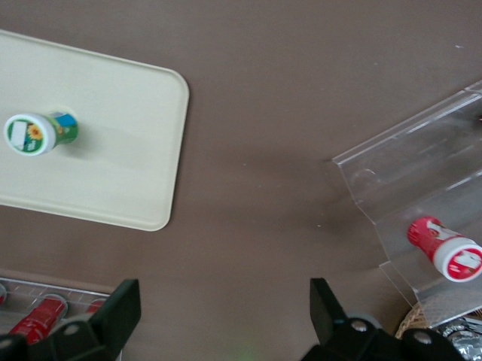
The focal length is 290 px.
left or right from the jaws to the red-lidded bottle near (445, 250) ... right
the red-lidded bottle near (445, 250) approach depth from the gripper tips (inches) ... 7
